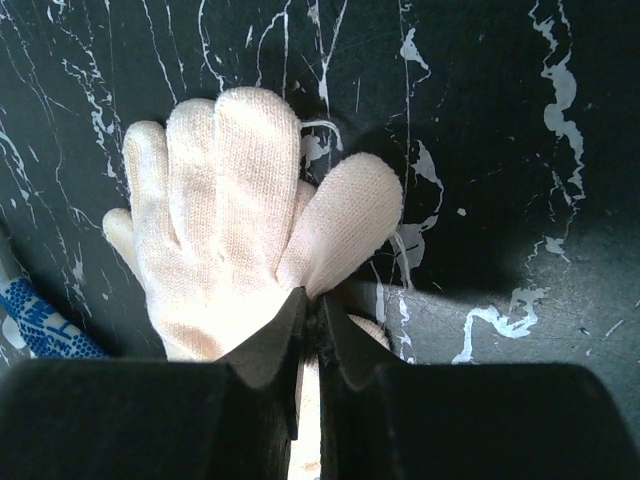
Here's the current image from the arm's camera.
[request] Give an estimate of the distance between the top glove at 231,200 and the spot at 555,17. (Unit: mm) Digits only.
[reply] 112
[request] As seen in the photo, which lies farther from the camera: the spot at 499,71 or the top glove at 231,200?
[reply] top glove at 231,200
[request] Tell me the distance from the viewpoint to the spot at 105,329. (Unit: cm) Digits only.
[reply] 27.6
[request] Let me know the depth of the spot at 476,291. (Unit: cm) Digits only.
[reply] 13.4
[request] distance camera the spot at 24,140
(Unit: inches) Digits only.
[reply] 8.8
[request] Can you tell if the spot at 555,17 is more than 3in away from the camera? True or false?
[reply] true
